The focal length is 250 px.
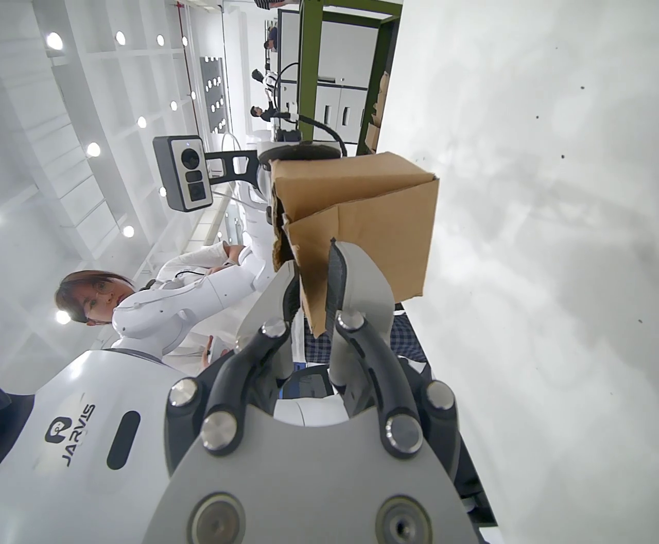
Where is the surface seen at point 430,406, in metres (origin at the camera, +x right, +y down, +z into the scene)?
(0.030, 0.041, 0.065)

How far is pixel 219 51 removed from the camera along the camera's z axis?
5.327m

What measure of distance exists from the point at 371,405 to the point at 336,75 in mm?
1242

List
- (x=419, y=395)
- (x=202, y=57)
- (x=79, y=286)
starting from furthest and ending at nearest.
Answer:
1. (x=202, y=57)
2. (x=79, y=286)
3. (x=419, y=395)

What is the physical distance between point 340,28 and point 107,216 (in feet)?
15.703

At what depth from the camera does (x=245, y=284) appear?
0.580 m

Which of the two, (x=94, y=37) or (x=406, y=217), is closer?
(x=406, y=217)

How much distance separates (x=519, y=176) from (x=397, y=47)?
38.4 centimetres

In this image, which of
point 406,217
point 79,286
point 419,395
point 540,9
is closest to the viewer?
point 419,395

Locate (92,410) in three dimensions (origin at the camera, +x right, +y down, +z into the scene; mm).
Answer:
(-301, 202, 293)

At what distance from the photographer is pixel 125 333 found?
1.504 feet

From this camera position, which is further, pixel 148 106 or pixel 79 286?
pixel 148 106

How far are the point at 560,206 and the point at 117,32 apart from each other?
6.143 m

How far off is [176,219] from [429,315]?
615.1cm

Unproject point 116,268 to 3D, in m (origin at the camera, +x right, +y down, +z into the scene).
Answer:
(-3.522, 0.199, 4.050)

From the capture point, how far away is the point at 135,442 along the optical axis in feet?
0.989

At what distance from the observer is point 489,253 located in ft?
0.864

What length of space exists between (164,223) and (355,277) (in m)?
6.060

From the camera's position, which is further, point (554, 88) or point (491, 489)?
point (491, 489)

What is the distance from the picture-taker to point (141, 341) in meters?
0.461

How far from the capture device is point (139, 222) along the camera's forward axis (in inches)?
171.56

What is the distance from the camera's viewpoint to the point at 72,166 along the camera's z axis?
333.5 centimetres

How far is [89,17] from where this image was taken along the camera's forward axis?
3.127 m
